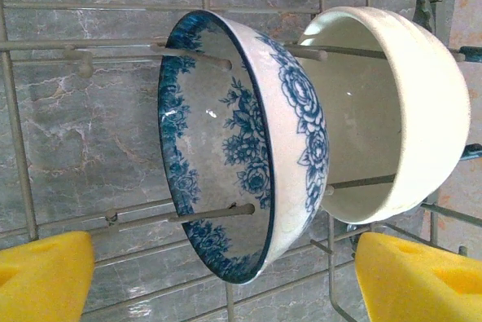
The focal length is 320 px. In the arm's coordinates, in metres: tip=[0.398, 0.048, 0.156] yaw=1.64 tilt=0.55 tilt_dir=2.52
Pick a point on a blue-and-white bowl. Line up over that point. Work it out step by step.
Blue-and-white bowl: pixel (243, 138)
Going straight down, the gripper lands at: (152, 170)
Error right in the picture ≈ 0.043 m
Error up in the picture ≈ 0.026 m
Picture right, in the arm's axes = (cos(yaw), sin(yaw)) = (cos(1.64), sin(1.64)) = (-0.069, 0.998)
Picture up, in the arm's axes = (-sin(yaw), cos(yaw)) = (-0.998, -0.069)
Move = error right · picture right + error up · picture up = 0.043 · (-0.069, 0.998) + 0.026 · (-0.998, -0.069) = (-0.029, 0.041) m
New position = tip + move = (0.398, 0.048) + (-0.029, 0.041) = (0.369, 0.089) m
Length of the move = √((-0.029)² + 0.041²) = 0.050 m
Lined up before moving (within 0.02 m)? 0.050 ≥ 0.02, so no
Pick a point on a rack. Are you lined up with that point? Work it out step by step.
Rack: pixel (99, 216)
Going straight down, the gripper lands at: (152, 170)
Error right in the picture ≈ -0.035 m
Error up in the picture ≈ -0.029 m
Picture right, in the arm's axes = (cos(yaw), sin(yaw)) = (cos(1.64), sin(1.64)) = (-0.069, 0.998)
Picture up, in the arm's axes = (-sin(yaw), cos(yaw)) = (-0.998, -0.069)
Move = error right · picture right + error up · picture up = -0.035 · (-0.069, 0.998) + (-0.029) · (-0.998, -0.069) = (0.031, -0.033) m
New position = tip + move = (0.398, 0.048) + (0.031, -0.033) = (0.429, 0.015) m
Length of the move = √(0.031² + (-0.033)²) = 0.045 m
Lined up (within 0.02 m)? 0.045 ≥ 0.02, so no
